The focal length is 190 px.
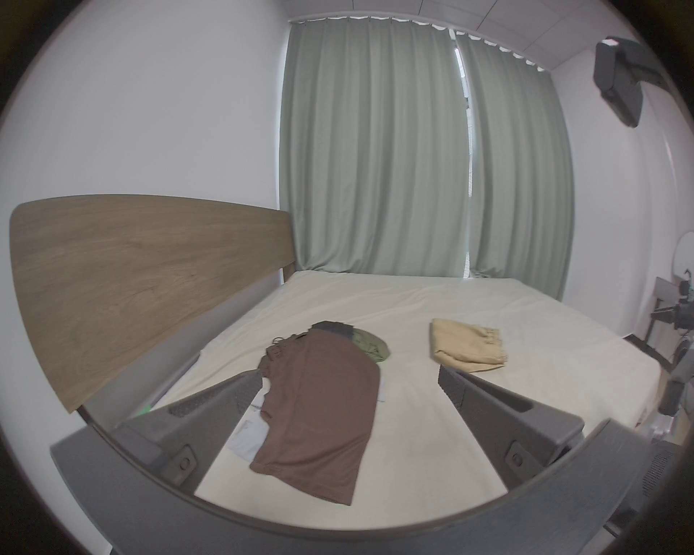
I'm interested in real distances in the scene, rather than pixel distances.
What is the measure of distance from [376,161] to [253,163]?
84.5 cm

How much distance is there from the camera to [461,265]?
1.43 m

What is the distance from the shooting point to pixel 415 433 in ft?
0.97

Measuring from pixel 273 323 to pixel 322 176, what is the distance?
1.13 metres

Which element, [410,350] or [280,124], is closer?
[410,350]

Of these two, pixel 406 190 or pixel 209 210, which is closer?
pixel 209 210

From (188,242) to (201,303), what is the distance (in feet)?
0.67

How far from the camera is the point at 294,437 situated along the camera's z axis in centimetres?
24.7

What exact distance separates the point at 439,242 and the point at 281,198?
1284 millimetres

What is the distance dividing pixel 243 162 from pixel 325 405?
114.6 centimetres

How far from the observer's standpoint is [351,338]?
56.0 centimetres

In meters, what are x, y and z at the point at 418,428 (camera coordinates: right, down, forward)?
(0.145, 0.308, 0.303)

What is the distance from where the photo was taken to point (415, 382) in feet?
1.41

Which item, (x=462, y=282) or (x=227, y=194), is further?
(x=462, y=282)

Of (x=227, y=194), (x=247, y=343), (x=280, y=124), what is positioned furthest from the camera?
(x=280, y=124)

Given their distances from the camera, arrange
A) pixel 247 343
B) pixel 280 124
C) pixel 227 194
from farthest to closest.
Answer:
pixel 280 124 > pixel 227 194 > pixel 247 343

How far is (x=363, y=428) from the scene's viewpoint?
29.6 cm

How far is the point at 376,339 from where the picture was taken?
0.56 meters

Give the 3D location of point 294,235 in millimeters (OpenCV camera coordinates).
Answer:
(-407, -329, 1408)

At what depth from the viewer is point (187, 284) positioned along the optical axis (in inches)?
18.68

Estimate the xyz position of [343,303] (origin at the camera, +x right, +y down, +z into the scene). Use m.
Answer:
(-0.018, 0.125, 0.900)

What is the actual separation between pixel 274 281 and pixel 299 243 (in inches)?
15.24

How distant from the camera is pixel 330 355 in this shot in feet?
1.49
